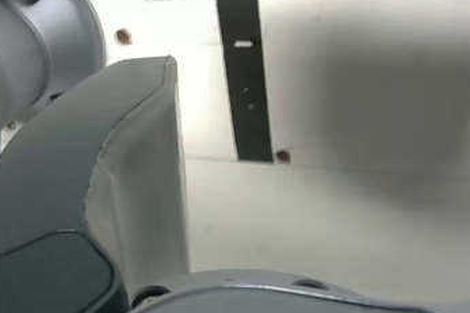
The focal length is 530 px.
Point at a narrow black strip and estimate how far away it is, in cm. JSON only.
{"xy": [236, 8], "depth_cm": 24.4}
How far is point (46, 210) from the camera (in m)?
0.077
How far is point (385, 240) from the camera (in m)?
0.281
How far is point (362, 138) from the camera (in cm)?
25.6
